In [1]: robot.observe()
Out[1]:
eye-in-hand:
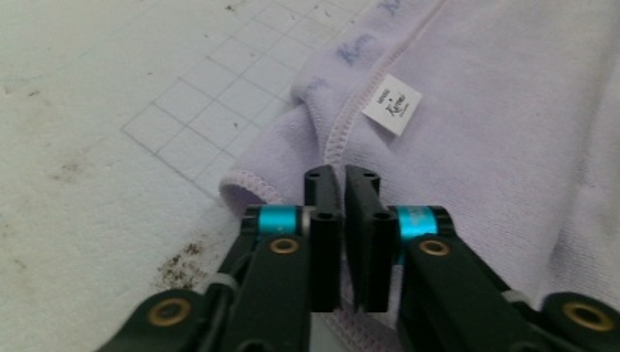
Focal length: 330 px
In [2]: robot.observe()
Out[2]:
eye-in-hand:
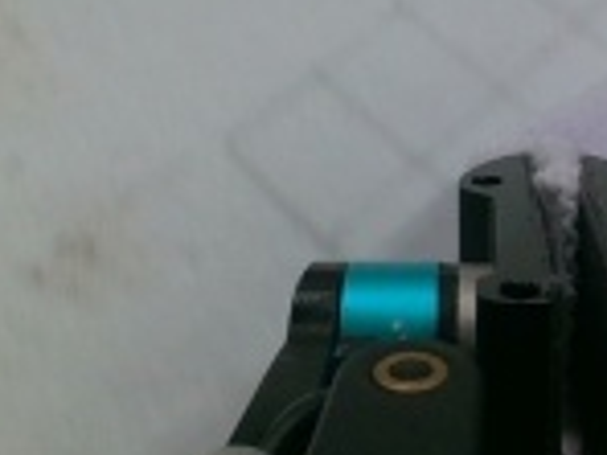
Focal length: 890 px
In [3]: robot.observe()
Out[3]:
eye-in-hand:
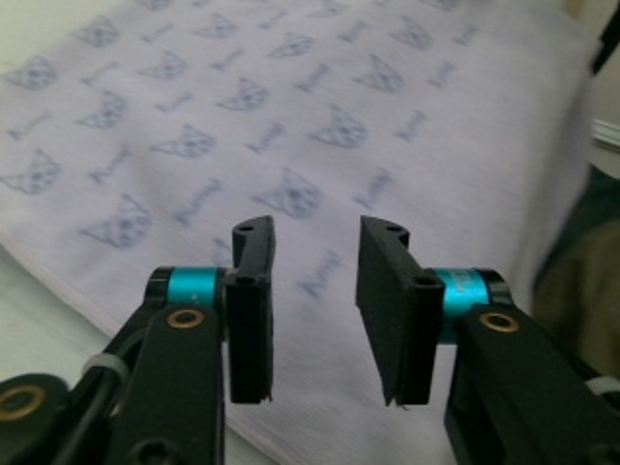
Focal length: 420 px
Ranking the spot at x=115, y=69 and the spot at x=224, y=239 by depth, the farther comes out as the spot at x=115, y=69.
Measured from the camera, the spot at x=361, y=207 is 204 mm away.
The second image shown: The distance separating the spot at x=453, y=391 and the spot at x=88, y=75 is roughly 104 mm.
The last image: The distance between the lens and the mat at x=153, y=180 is 208 mm.
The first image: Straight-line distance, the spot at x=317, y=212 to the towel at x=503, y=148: 108 mm.
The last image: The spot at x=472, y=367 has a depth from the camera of 69 mm.
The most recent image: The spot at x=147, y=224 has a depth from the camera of 193 mm.
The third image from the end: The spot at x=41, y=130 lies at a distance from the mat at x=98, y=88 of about 33 mm.
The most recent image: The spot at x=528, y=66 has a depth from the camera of 285 mm.
